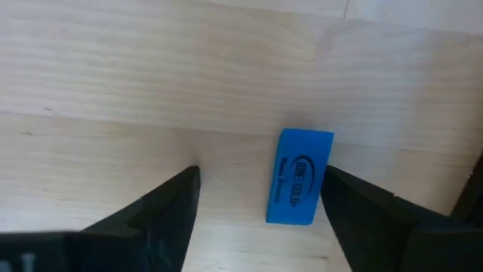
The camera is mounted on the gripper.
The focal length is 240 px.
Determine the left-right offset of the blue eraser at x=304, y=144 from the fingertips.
I'd say 0.5 in to the right.
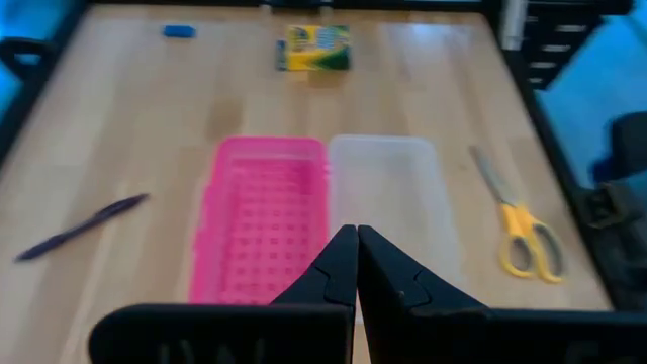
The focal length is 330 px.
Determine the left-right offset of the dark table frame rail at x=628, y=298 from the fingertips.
I'd say 12.8 in to the right.
